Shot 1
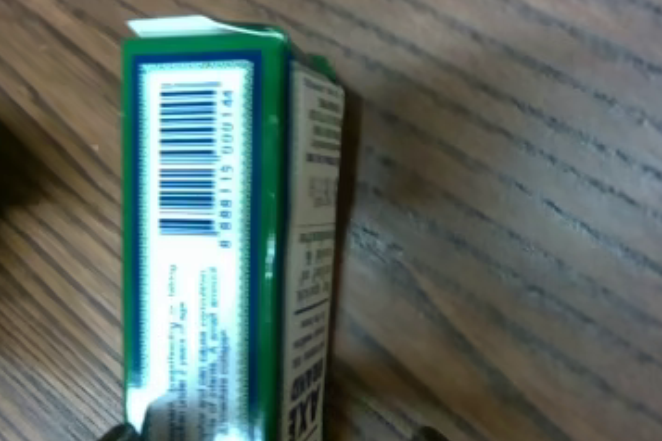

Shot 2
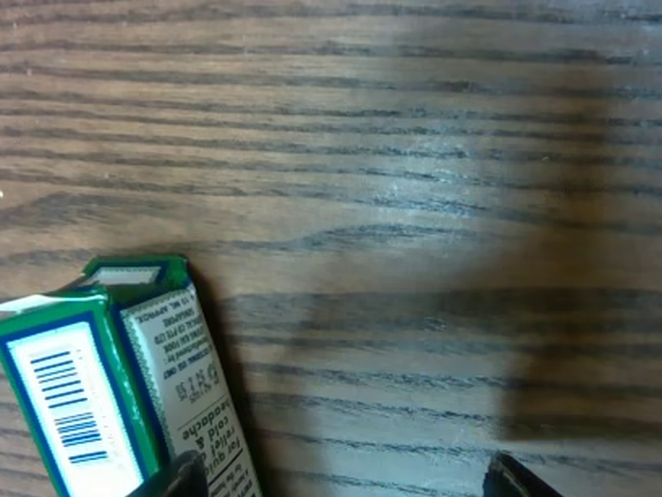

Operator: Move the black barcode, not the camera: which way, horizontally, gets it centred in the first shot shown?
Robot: right
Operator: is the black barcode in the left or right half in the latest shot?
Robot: left
